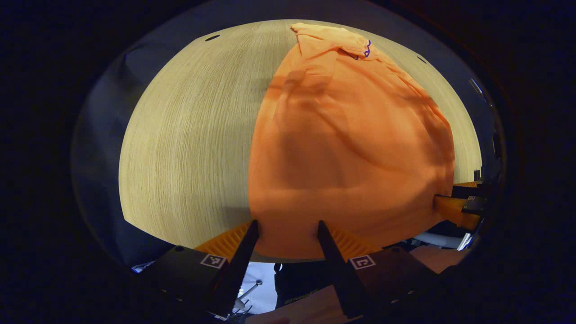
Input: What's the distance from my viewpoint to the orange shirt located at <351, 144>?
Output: Approximately 146mm.
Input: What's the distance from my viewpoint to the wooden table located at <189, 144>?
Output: Approximately 155mm.
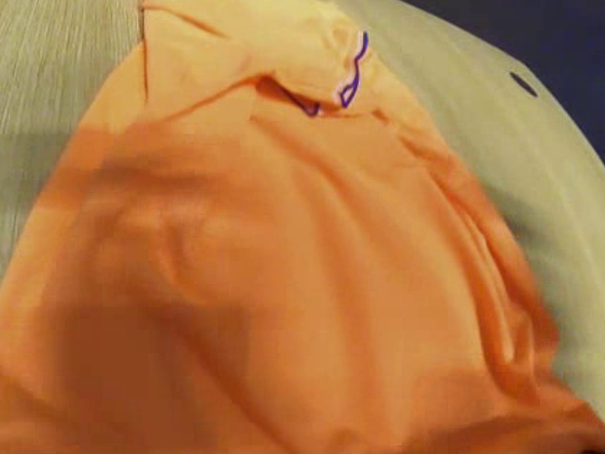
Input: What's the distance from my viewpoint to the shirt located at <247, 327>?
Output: Approximately 190mm.
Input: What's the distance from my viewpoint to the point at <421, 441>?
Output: Approximately 203mm.
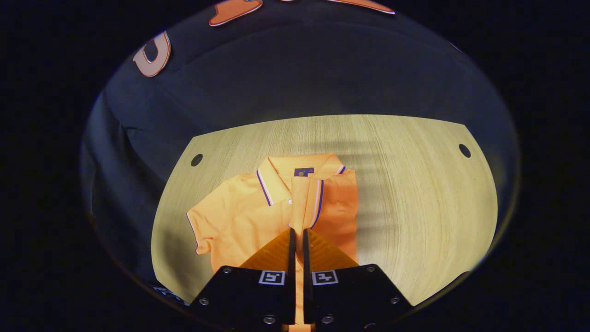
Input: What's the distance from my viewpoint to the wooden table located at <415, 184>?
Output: Approximately 215mm.
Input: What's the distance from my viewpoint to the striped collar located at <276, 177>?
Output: Approximately 285mm.
